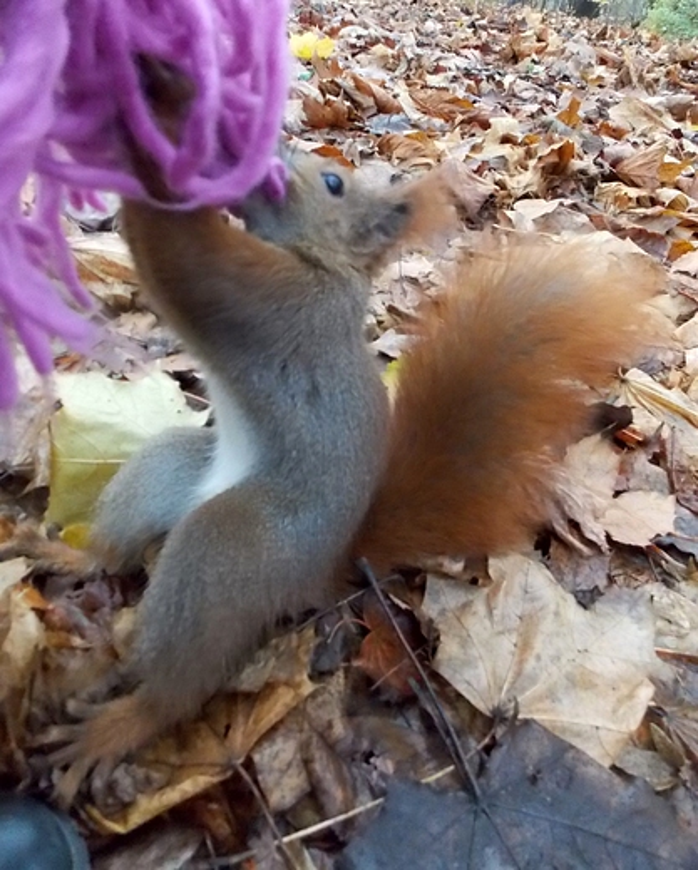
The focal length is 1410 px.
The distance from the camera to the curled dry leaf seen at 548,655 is twenty-two inches.
